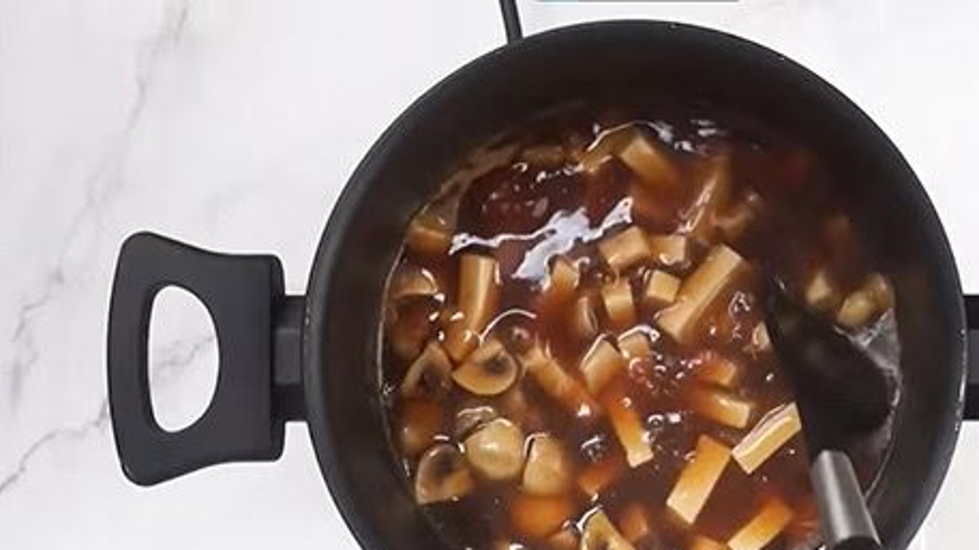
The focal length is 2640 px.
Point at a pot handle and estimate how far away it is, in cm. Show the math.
Location: (241, 358)
Edge pixels: (200, 249), (204, 467)
Apparent size = sqrt((204 - 200)^2 + (467 - 249)^2) = 218 px
Actual size ≈ 7.8 cm
Depth = focal length * actual size / apparent size = 2640 * 7.8 / 218 = 94.5 cm
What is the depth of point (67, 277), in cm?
106.6
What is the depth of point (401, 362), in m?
1.01
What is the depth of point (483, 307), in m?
1.00
